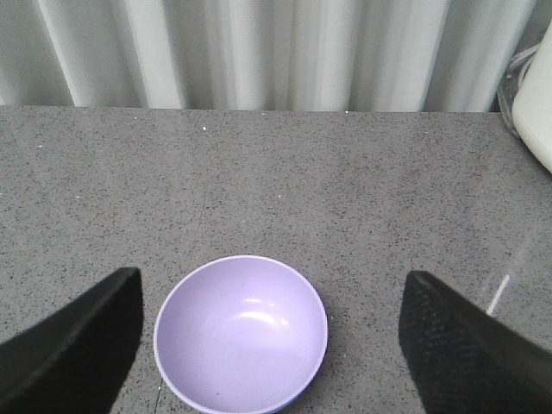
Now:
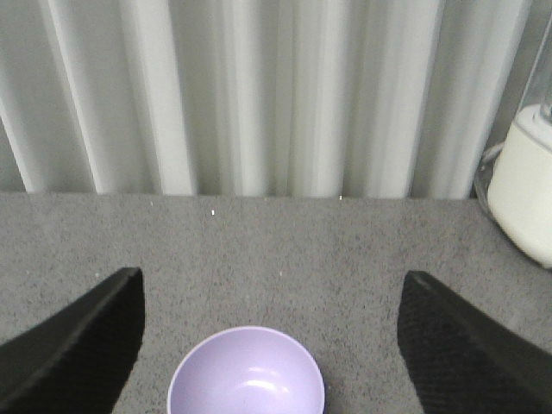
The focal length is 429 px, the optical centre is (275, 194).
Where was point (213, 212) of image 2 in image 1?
[204, 128]
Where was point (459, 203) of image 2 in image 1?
[479, 116]
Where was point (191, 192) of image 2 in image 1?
[179, 106]
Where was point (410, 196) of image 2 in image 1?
[424, 108]
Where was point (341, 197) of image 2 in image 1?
[348, 112]
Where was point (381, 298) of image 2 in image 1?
[389, 223]
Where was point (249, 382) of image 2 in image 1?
[245, 313]
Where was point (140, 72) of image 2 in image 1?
out of view
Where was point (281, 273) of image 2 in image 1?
[280, 196]
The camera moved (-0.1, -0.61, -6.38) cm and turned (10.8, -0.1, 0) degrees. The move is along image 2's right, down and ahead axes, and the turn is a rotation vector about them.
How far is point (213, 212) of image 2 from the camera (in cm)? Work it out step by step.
Same point in image 1: (204, 128)
Lens distortion: small
With the camera's turn undone = (204, 128) rotated by (-10.8, 0.1, 0) degrees = (206, 209)
Parallax in x = 206 - 213 = -7 px, too small to triangulate
Estimated depth ≈ 71.1 cm
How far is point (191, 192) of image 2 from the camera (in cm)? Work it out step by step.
Same point in image 1: (179, 106)
Lens distortion: small
With the camera's turn undone = (179, 106) rotated by (-10.8, 0.1, 0) degrees = (182, 188)
Parallax in x = 182 - 191 = -9 px, too small to triangulate
Estimated depth ≈ 75.2 cm
